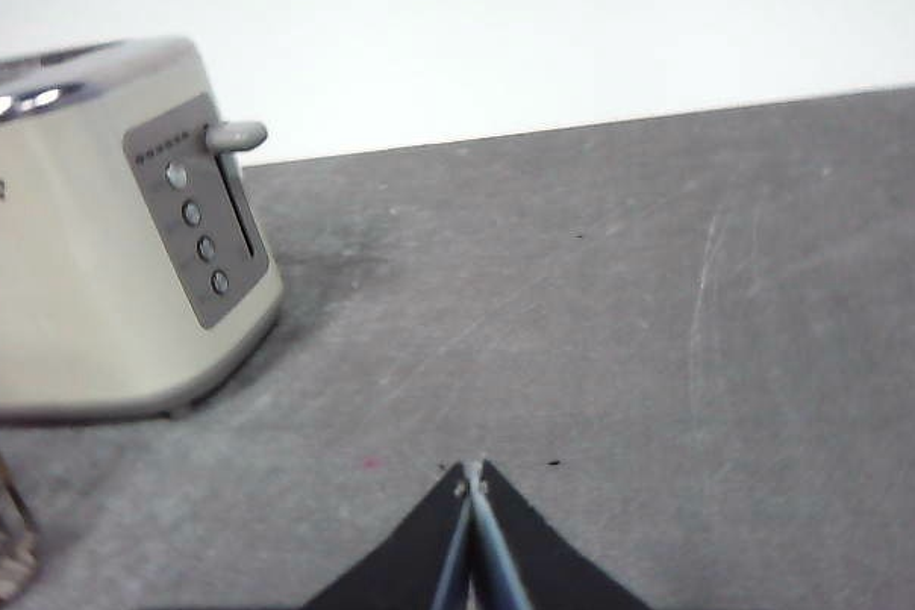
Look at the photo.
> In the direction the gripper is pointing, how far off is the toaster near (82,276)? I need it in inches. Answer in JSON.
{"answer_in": 8.6}
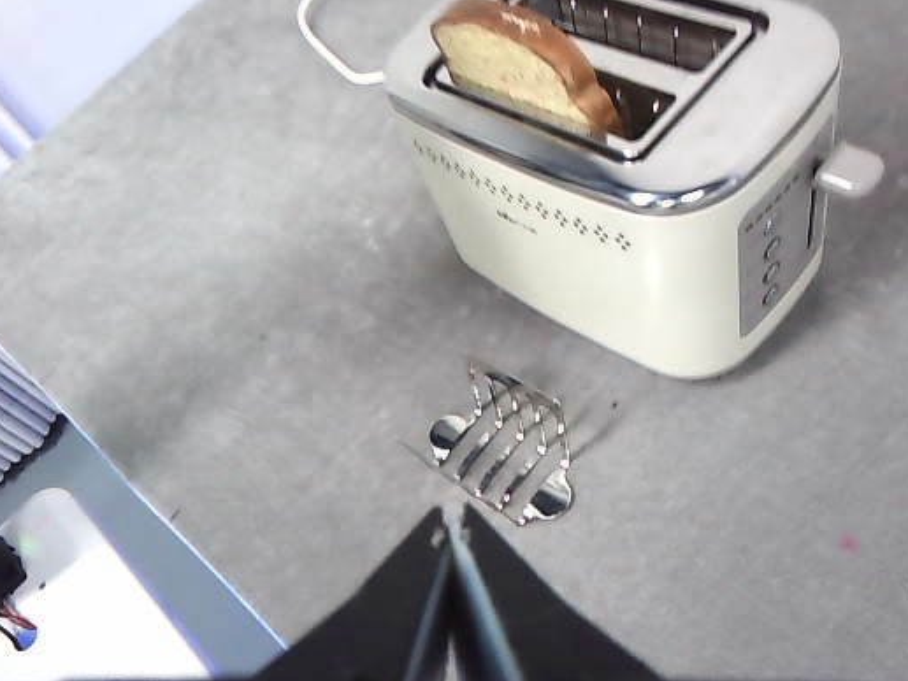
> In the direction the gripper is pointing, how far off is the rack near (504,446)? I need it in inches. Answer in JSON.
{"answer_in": 14.7}
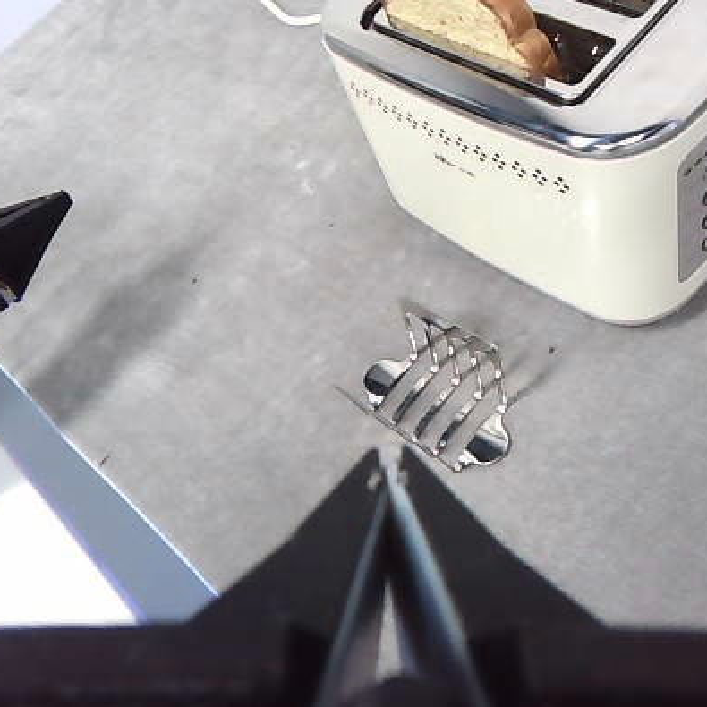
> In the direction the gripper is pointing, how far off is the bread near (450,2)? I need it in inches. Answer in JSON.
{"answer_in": 13.2}
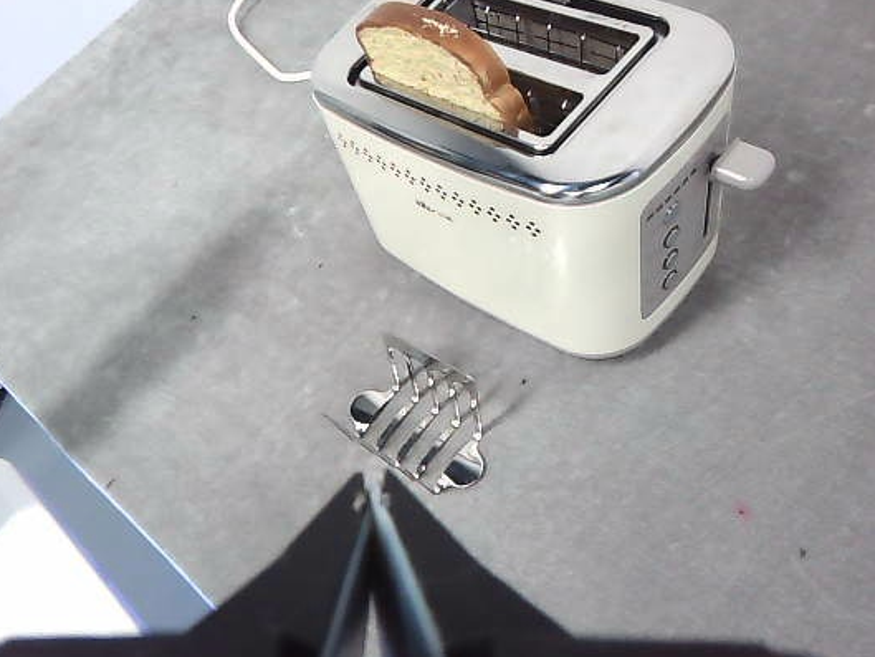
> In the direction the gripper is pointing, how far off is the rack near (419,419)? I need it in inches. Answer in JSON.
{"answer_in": 14.9}
